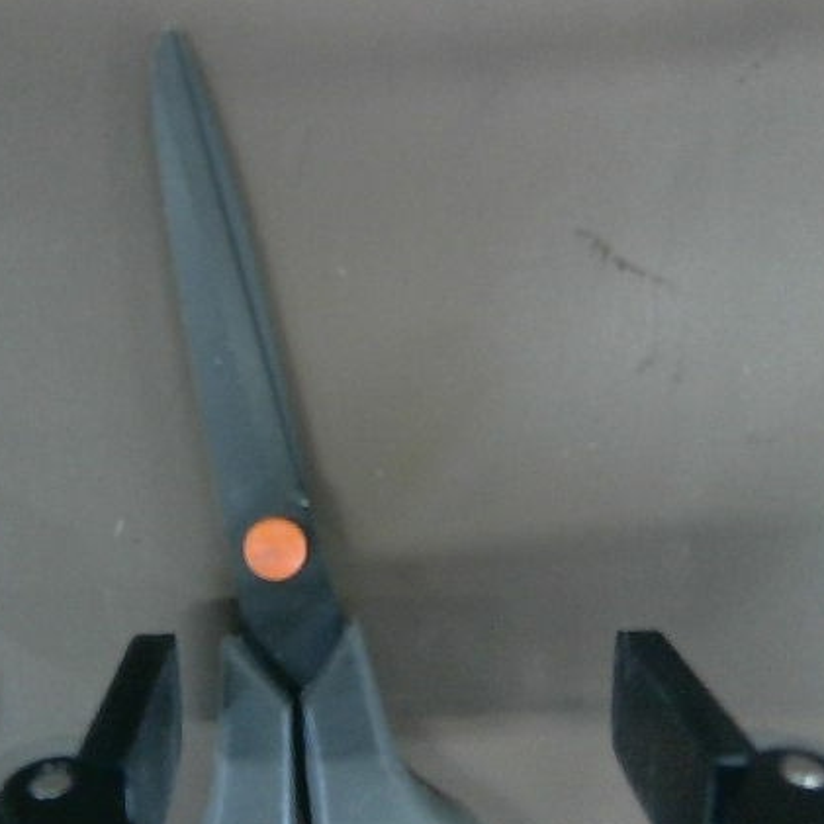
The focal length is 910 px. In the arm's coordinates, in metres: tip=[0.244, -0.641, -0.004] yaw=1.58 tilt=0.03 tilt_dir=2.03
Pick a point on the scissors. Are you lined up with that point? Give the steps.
Scissors: pixel (320, 797)
Spot straight below the gripper: (392, 738)
Error right in the image ≈ -0.013 m
Error up in the image ≈ -0.001 m
Image right, in the arm's axes = (cos(yaw), sin(yaw)) = (cos(1.58), sin(1.58)) = (-0.009, 1.000)
Image up, in the arm's axes = (-sin(yaw), cos(yaw)) = (-1.000, -0.009)
Move = error right × image right + error up × image up = -0.013 × (-0.009, 1.000) + (-0.001) × (-1.000, -0.009) = (0.001, -0.013) m
Target = tip + move = (0.244, -0.641) + (0.001, -0.013) = (0.245, -0.654) m
Distance to move = √(0.001² + (-0.013)²) = 0.013 m
Lined up (within 0.02 m)? 0.013 < 0.02, so yes
